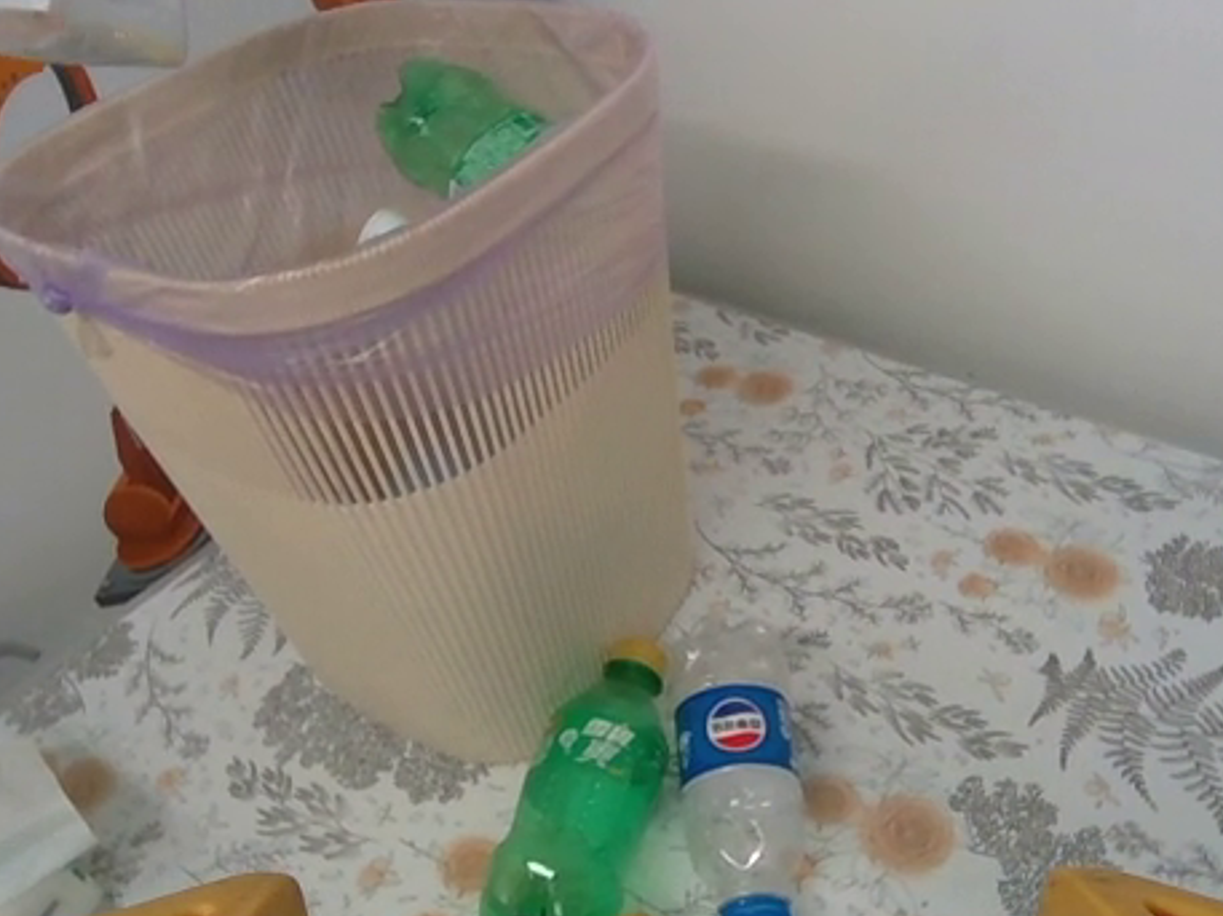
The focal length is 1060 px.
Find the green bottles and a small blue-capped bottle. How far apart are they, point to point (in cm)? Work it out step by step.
Green bottles: at (579, 812), depth ≈ 46.6 cm
Small blue-capped bottle: at (742, 826), depth ≈ 45.8 cm
Gap in the image plane ≈ 7.2 cm
Depth gap = 46.6 − 45.8 = 0.8 cm
Straight-line distance = √(gap in the image plane² + depth gap²) = √(7.2² + 0.8²) = 7.2 cm
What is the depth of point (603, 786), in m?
0.472
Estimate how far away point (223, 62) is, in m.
0.520
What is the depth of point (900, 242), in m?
0.756
